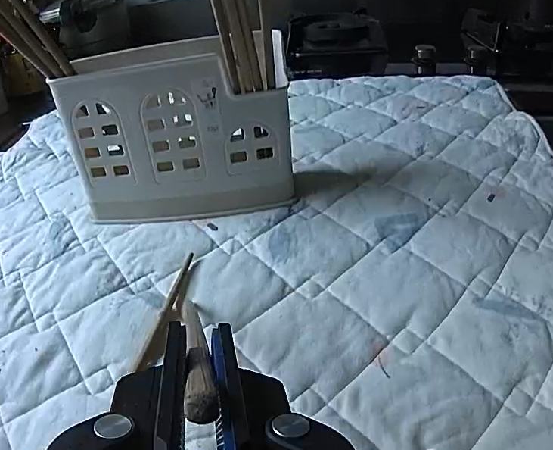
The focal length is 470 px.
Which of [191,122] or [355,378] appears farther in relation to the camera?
[191,122]

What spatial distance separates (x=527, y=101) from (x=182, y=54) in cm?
60.4

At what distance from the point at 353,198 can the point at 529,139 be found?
246 millimetres

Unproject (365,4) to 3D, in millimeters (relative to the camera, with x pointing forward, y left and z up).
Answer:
(1083, -244, 551)

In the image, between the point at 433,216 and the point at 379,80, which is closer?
the point at 433,216

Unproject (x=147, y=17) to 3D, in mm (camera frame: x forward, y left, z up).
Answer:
(1115, 323, 553)

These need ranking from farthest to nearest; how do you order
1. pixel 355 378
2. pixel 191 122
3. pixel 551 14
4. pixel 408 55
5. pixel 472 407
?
pixel 551 14 → pixel 408 55 → pixel 191 122 → pixel 355 378 → pixel 472 407

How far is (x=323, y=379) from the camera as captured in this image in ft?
0.839

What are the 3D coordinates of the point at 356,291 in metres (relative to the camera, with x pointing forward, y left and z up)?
(0.314, -0.055, -0.045)

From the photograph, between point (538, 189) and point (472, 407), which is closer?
point (472, 407)

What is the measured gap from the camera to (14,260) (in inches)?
14.41

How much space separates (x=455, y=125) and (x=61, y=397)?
0.491 meters

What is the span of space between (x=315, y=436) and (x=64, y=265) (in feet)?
1.087

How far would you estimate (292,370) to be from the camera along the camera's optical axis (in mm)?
262

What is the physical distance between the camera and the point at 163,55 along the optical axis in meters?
0.378

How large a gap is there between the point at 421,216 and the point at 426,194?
0.036 m

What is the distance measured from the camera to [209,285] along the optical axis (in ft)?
1.077

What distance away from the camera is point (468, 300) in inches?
11.66

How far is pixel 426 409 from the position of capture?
232 millimetres

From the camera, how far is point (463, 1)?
41.35 inches

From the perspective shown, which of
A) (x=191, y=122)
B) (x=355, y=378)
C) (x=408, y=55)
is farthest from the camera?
(x=408, y=55)

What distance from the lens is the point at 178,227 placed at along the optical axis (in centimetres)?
39.0

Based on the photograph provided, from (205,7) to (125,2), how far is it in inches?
8.90
